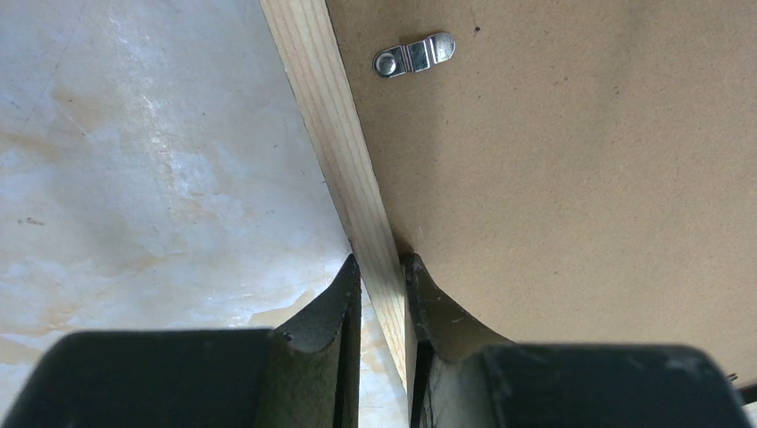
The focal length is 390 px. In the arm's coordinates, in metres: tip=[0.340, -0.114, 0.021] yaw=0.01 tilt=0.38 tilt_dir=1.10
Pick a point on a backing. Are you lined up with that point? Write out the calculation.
Backing: pixel (581, 178)
Where the gripper would land: (382, 256)
Gap right in the image ≈ 0.079 m
Gap up in the image ≈ 0.028 m
Image right, in the arm's axes = (cos(yaw), sin(yaw)) = (cos(0.01), sin(0.01)) = (1.000, 0.010)
Image up, in the arm's axes = (-sin(yaw), cos(yaw)) = (-0.010, 1.000)
Move = gap right * image right + gap up * image up = 0.079 * (1.000, 0.010) + 0.028 * (-0.010, 1.000) = (0.079, 0.029) m
Target = tip + move = (0.340, -0.114) + (0.079, 0.029) = (0.419, -0.085) m
Length of the move = sqrt(0.079^2 + 0.029^2) = 0.084 m
Lined up (within 0.02 m)? 0.084 >= 0.02, so no
